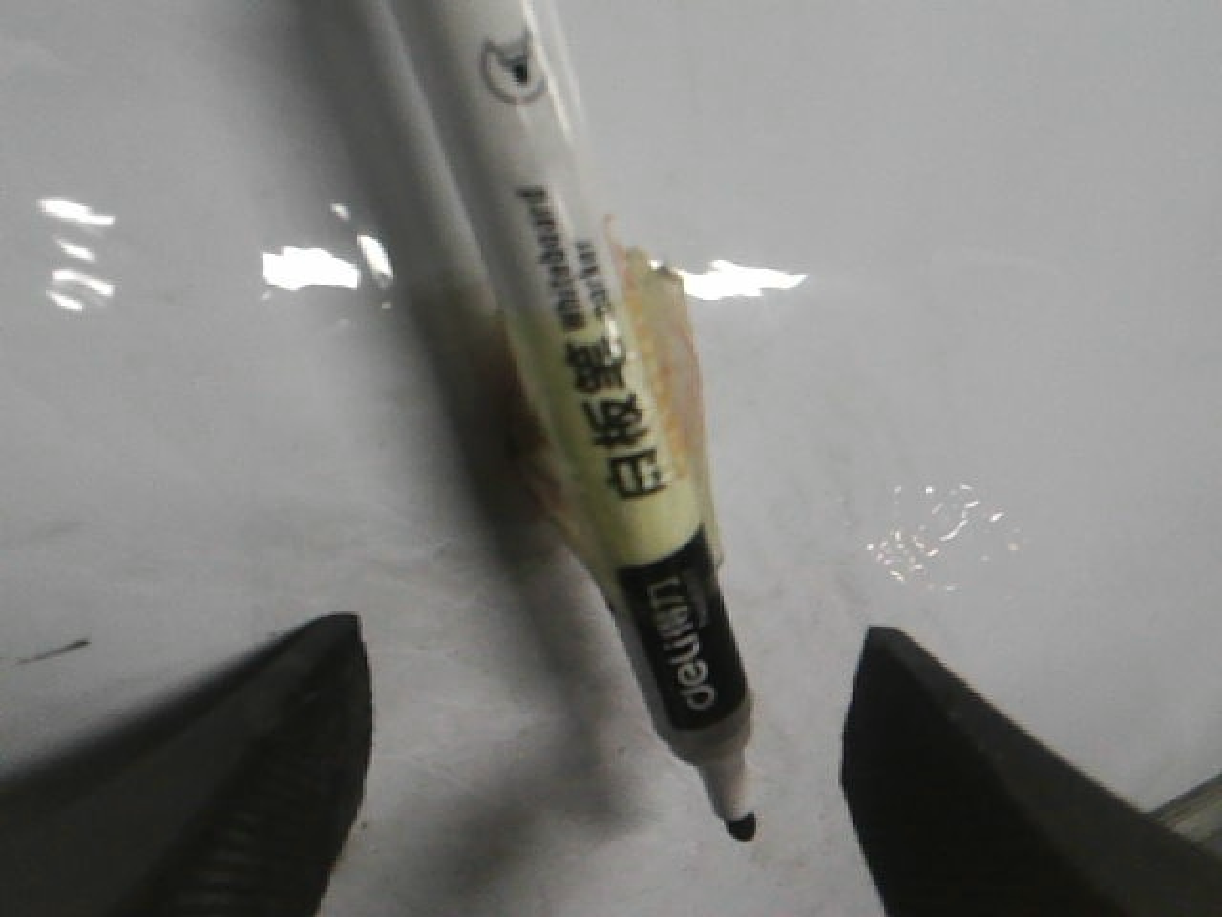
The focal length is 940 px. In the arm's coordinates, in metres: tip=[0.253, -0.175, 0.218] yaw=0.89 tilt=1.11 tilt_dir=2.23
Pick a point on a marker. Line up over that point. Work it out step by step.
Marker: at (631, 497)
Spot straight below the gripper: (513, 769)
Error right in the picture ~ -0.008 m (measured in the arm's xy plane; from this camera angle, the point appears right of the landing spot)
Error up in the picture ~ 0.014 m
Picture right, in the arm's axes = (cos(yaw), sin(yaw)) = (cos(0.89), sin(0.89)) = (0.629, 0.777)
Picture up, in the arm's axes = (-sin(yaw), cos(yaw)) = (-0.777, 0.629)
Move = error right * picture right + error up * picture up = -0.008 * (0.629, 0.777) + 0.014 * (-0.777, 0.629) = (-0.016, 0.003) m
Target = tip + move = (0.253, -0.175) + (-0.016, 0.003) = (0.237, -0.172) m
Length of the move = sqrt((-0.016)**2 + 0.003**2) = 0.016 m
Lined up before moving (within 0.02 m)? 0.016 < 0.02, so yes
